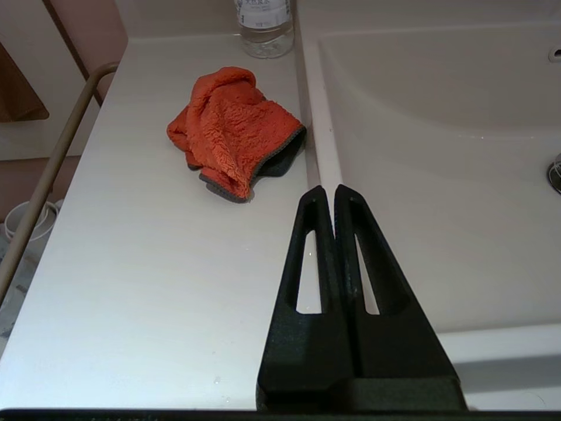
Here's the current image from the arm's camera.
<question>Depth to point (38, 93), please.</question>
<answer>57.7 centimeters</answer>
<question>which one closer to camera, point (193, 44) or point (193, 245)?</question>
<answer>point (193, 245)</answer>
<question>I want to know how far the towel near (235, 131) is from the camera.</question>
<answer>32.4 centimeters</answer>
<question>Give me the difference in range between point (425, 276) and point (171, 287), the first being farther.</question>
<answer>6.1 centimeters</answer>
<question>Estimate depth: point (231, 223).</question>
<answer>31.4 centimeters</answer>
<question>In this picture, how far from the camera is point (488, 127)?</question>
<answer>44.7 centimeters</answer>
